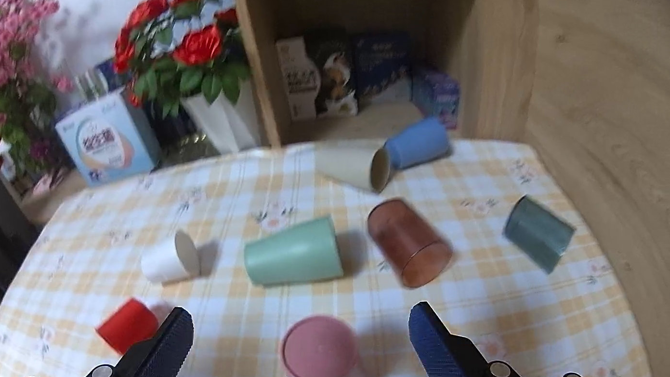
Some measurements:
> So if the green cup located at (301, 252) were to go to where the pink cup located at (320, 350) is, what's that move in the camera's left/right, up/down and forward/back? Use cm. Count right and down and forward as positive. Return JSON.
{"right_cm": 1.1, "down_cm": 5.8, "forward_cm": -12.9}
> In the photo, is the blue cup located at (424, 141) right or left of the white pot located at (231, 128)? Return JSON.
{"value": "right"}
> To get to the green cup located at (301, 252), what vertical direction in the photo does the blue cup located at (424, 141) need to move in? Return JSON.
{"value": "down"}
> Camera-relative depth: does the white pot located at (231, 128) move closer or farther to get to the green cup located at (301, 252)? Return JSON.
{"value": "closer"}
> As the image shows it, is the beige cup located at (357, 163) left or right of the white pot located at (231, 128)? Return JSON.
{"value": "right"}
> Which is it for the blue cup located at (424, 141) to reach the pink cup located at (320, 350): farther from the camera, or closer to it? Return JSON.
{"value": "closer"}
